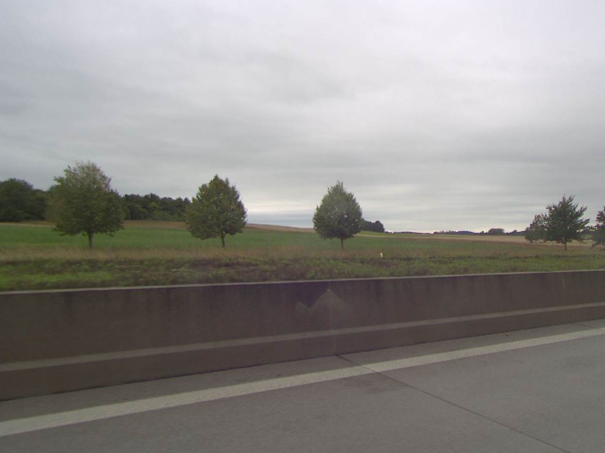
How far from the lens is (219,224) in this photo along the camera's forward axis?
37.5 m

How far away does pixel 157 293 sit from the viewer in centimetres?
514

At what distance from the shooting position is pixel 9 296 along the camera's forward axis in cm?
453

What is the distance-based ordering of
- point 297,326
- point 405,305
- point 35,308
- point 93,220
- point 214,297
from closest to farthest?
1. point 35,308
2. point 214,297
3. point 297,326
4. point 405,305
5. point 93,220

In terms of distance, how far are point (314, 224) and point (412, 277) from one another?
3795cm

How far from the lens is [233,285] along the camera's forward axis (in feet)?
18.2

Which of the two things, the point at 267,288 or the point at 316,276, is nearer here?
the point at 267,288

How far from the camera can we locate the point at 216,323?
5.41 m

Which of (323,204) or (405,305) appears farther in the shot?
(323,204)

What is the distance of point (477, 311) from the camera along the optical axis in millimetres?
7268

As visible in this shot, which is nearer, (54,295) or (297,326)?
(54,295)

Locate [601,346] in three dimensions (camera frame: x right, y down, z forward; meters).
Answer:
(4.09, 1.59, 6.31)

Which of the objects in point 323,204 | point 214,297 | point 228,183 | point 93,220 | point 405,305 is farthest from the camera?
point 323,204

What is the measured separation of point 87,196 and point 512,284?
108 feet

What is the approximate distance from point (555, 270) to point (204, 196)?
107ft

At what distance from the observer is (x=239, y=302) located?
5534 mm

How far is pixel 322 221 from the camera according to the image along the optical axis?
144ft

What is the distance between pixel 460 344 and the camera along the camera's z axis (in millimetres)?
6437

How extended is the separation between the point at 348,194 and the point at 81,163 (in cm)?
2189

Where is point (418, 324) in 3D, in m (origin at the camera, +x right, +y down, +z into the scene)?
(1.64, 1.33, 6.71)

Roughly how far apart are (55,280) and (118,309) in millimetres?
710

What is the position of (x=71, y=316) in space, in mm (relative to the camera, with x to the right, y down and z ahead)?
(-2193, 830, 4726)

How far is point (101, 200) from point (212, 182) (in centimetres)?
807
